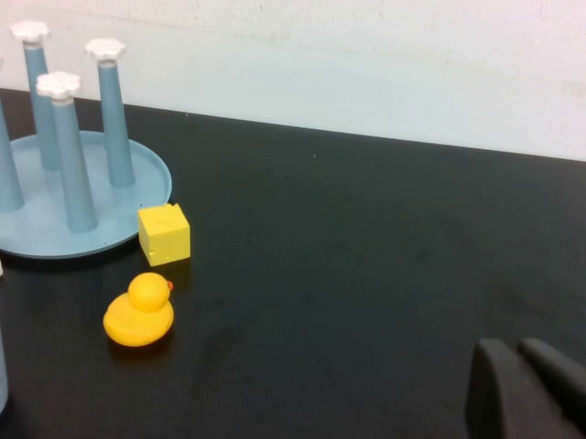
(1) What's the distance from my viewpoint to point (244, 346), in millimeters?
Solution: around 345 millimeters
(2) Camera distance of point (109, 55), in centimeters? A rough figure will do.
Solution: around 39 centimeters
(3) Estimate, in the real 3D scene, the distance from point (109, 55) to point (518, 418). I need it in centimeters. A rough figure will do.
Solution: around 37 centimeters
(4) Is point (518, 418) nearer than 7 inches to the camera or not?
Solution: yes
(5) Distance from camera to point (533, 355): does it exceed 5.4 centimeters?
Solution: yes
